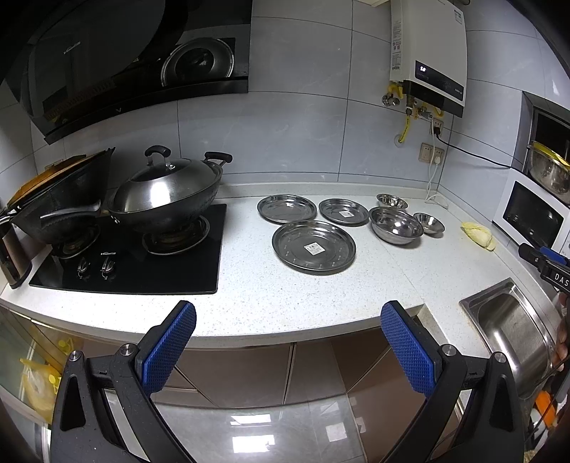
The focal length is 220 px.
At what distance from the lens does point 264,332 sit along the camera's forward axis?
13.61 inches

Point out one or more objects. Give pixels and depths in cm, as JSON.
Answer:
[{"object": "lidded wok", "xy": [167, 194], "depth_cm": 39.0}, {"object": "speckled counter", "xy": [285, 296], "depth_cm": 41.5}]

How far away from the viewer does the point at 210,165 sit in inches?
21.40

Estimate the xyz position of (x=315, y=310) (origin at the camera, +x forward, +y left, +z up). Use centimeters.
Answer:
(38.9, -5.5, -12.9)

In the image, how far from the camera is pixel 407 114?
25.13 inches

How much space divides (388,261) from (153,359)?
0.544 meters

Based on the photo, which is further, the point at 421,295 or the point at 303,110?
the point at 303,110

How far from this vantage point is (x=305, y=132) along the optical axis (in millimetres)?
687

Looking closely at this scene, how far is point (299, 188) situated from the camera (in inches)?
31.31

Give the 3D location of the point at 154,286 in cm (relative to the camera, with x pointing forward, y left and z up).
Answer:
(39.7, 27.7, -9.8)

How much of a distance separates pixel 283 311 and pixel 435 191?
3.272 feet

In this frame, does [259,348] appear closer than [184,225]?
Yes

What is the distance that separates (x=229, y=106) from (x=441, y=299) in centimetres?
80.4

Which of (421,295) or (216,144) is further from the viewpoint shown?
(216,144)

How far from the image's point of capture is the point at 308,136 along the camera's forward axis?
699 millimetres

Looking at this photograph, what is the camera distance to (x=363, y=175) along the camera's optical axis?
0.817 metres

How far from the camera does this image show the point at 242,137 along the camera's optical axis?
66.4cm

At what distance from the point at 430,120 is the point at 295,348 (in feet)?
3.253
